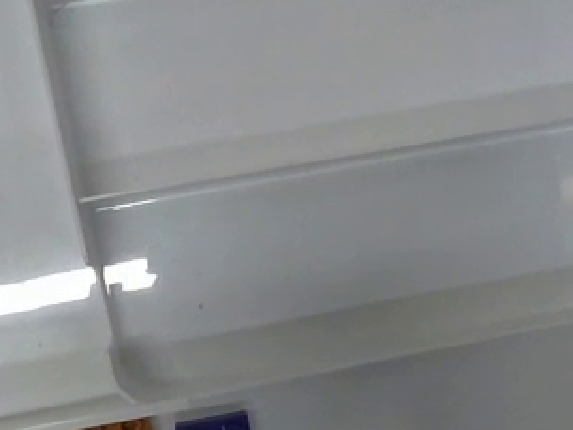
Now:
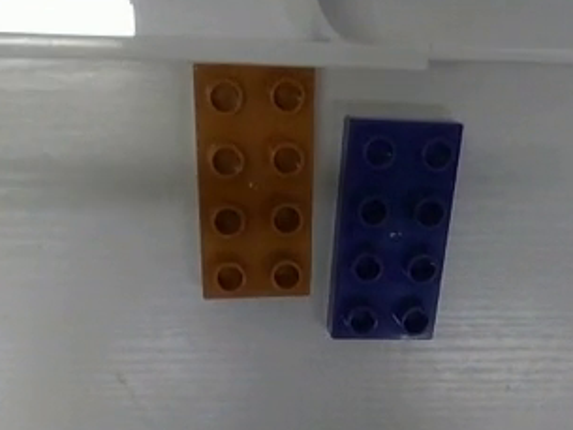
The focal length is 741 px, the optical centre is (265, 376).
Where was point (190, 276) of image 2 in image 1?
out of view
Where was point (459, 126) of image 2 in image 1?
[245, 414]
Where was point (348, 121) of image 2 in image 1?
[176, 426]
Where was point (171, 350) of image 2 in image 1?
out of view
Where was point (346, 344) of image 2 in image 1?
out of view
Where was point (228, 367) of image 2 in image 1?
out of view
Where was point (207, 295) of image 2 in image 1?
out of view
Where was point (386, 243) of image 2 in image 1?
out of view
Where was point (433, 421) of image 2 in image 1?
out of view
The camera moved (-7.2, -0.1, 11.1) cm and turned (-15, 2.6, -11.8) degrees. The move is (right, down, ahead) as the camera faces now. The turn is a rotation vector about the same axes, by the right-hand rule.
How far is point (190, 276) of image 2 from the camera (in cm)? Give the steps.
Match in image 1: out of view, so can't triangulate
Estimated depth ≈ 21.9 cm
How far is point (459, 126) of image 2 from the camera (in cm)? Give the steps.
Match in image 1: (245, 414)
Lens distortion: small
With the camera's turn undone = (245, 414) rotated by (15, -2.6, 11.8) degrees = (223, 210)
Disparity in x = 223 − 459 = -236 px
Pixels from centre = 223 − 265 = -42 px
Depth = (focal length × move right − pixels from centre × move ahead) ÷ disparity = (741 × (-7.2) − (-42) × 11.1) ÷ (-236) = (-5335.2 − (-466.2)) ÷ (-236) = -4869 ÷ (-236) = 20.6 cm
